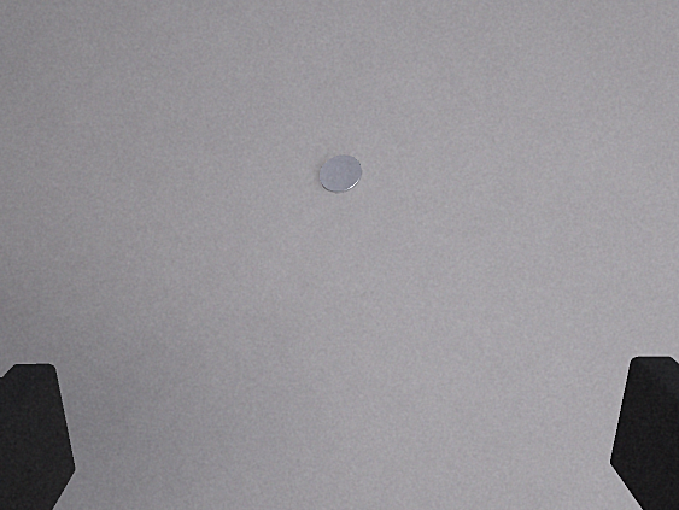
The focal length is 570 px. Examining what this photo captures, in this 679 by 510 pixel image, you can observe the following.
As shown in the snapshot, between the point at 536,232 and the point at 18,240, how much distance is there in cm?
28.6

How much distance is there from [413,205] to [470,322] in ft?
0.213

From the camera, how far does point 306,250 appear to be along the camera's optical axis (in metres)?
0.279

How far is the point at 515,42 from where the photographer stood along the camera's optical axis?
302mm

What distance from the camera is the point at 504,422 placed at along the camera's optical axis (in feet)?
0.736

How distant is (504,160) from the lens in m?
0.274

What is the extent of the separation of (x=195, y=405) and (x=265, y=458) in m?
0.043

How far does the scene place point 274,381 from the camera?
254 millimetres

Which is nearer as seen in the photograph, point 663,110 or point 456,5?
point 663,110

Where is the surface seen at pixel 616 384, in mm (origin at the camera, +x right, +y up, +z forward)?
(107, -50, 221)

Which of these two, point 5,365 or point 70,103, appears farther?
point 70,103

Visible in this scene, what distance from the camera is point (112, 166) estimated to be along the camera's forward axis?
0.336 meters

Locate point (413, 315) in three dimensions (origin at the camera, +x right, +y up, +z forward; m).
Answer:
(0.033, -0.027, 0.252)

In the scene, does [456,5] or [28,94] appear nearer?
[456,5]

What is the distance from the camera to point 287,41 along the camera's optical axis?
344 mm

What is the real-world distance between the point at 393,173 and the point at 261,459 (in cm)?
15.0

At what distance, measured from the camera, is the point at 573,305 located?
237 millimetres
